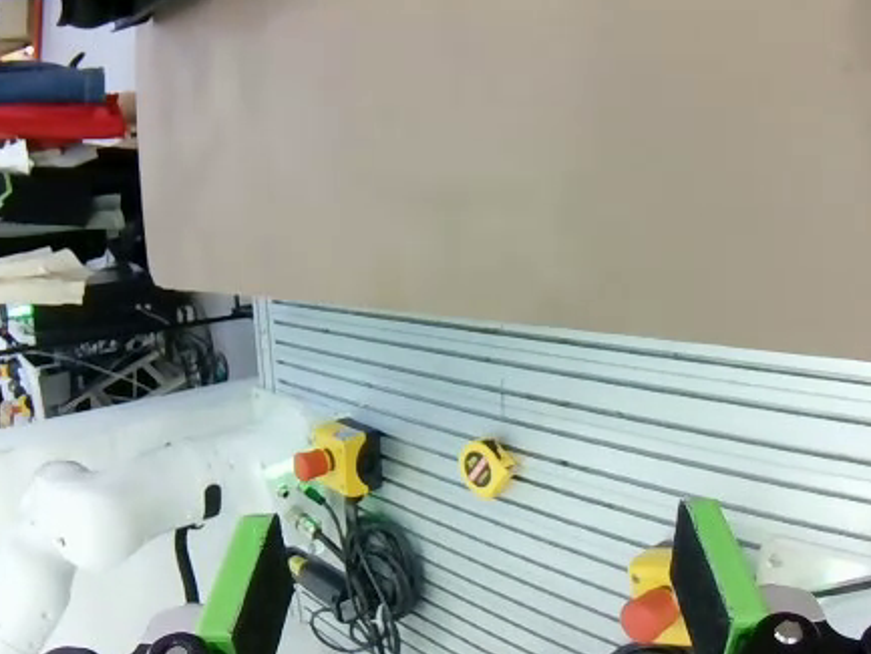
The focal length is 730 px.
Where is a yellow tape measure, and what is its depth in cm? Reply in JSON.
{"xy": [489, 465], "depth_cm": 74.1}
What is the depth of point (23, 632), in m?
0.720
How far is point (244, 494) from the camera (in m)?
0.931
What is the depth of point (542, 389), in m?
0.705
